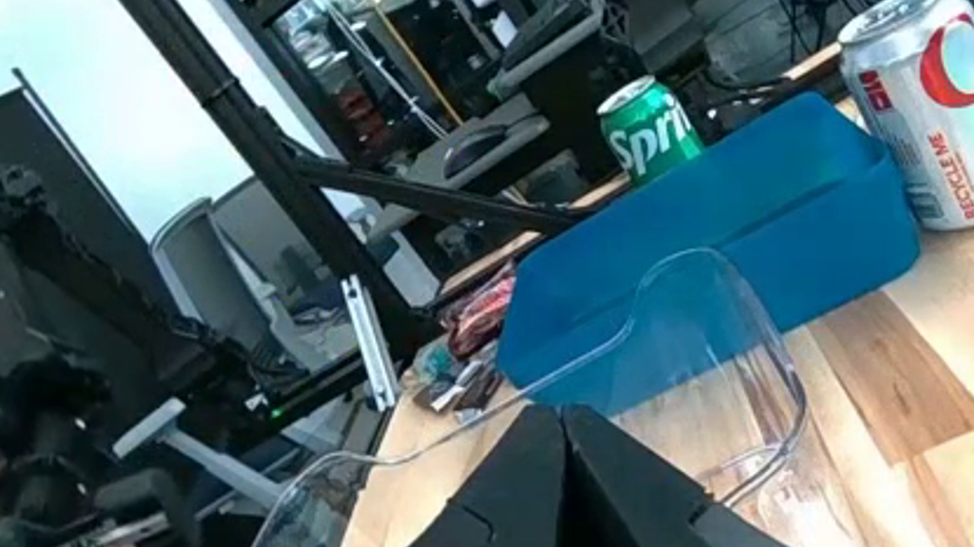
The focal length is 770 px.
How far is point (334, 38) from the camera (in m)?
3.841
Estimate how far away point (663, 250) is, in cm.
59.2
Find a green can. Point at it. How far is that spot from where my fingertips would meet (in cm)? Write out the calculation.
Where the fingertips would meet: pixel (570, 436), depth: about 10.9 cm
Green can: pixel (653, 139), depth: about 61.1 cm
Forward = object depth - fingertip depth = 61.1 - 10.9 = 50.2 cm
Right of the fingertips: about 11.6 cm
Down from the fingertips: about -15.2 cm
Straight-line distance = sqrt(forward^2 + right^2 + down^2) = sqrt(50.2^2 + 11.6^2 + (-15.2)^2) = 53.7 cm
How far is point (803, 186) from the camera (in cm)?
55.3
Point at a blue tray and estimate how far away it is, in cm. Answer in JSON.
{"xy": [778, 184], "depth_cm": 56.3}
